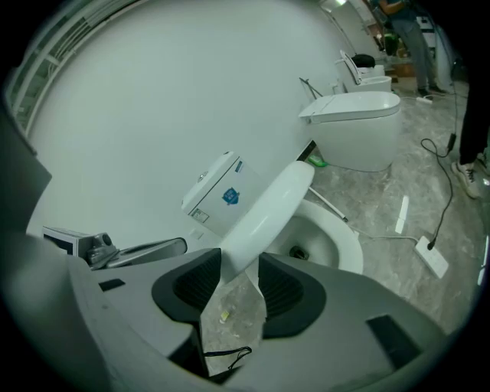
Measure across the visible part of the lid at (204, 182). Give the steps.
True size ≈ 31.7 cm
Opposite edges: (182, 209), (232, 151)
Size in pixels = √((232 - 182)² + (209 - 151)²) = 77 px
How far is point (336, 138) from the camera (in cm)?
61.2
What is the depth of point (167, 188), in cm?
72.7
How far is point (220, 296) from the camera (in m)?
0.745
